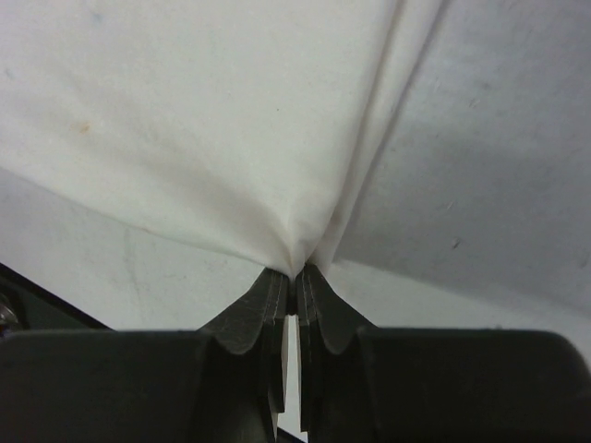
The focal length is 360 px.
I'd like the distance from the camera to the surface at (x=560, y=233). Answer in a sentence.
The surface at (x=560, y=233) has a depth from the camera of 118mm.

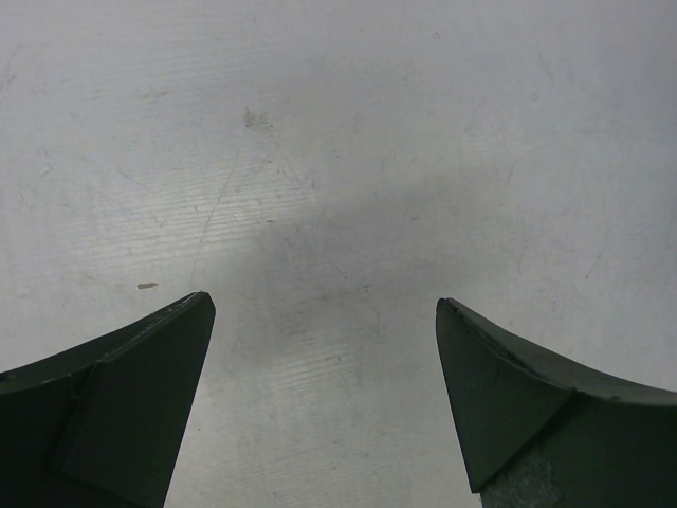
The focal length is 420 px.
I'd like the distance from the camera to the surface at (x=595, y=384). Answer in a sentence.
The surface at (x=595, y=384) has a depth from the camera of 73mm.

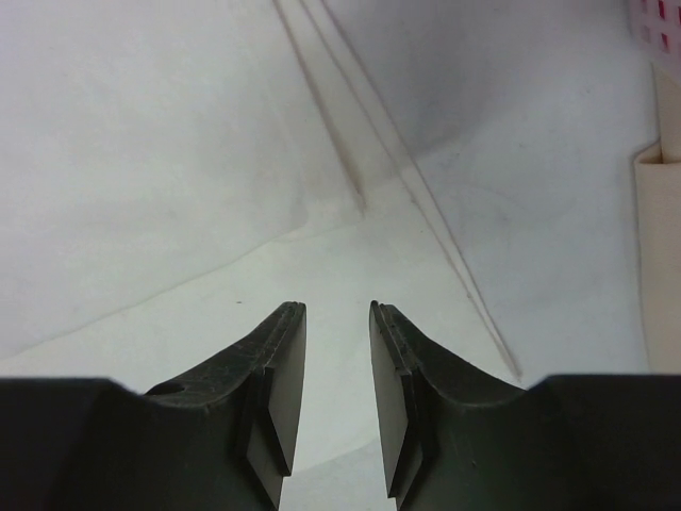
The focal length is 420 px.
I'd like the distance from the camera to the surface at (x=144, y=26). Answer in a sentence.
The surface at (x=144, y=26) has a depth from the camera of 152mm.

